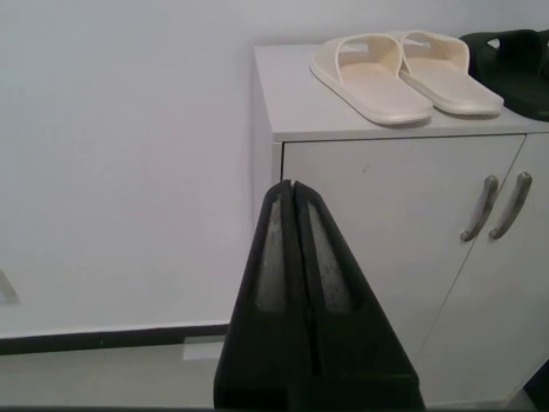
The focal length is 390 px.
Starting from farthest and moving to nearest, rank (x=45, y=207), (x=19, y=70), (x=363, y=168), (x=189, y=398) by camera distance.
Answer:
(x=189, y=398)
(x=45, y=207)
(x=19, y=70)
(x=363, y=168)

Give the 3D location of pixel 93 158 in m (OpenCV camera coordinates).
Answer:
(-0.289, -0.076, 0.597)

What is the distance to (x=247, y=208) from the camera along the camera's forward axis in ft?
2.275

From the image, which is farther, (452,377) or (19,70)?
(452,377)

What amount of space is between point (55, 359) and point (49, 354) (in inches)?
0.79

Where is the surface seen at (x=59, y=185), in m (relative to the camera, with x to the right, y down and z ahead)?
(-0.357, -0.034, 0.616)

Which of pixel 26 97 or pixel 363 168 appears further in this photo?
pixel 26 97

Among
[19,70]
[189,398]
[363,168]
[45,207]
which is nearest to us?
[363,168]

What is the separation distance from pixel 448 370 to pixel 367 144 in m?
0.509

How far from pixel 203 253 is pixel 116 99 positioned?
0.332 meters

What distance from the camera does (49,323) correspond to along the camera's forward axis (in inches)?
32.28

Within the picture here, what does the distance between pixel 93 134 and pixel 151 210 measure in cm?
16.2

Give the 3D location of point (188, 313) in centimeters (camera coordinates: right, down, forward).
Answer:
(-19.7, 24.4, 85.9)

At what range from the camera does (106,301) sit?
2.628 ft

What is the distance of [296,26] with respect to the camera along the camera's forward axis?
53.1cm

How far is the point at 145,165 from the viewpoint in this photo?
2.026 feet

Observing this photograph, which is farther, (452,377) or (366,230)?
(452,377)

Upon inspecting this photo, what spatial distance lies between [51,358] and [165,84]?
2.358 feet

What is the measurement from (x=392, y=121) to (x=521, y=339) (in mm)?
498

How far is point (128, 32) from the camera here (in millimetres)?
500

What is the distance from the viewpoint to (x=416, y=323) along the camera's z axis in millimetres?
549

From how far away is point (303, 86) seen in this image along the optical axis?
40.4cm

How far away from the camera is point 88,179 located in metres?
0.617
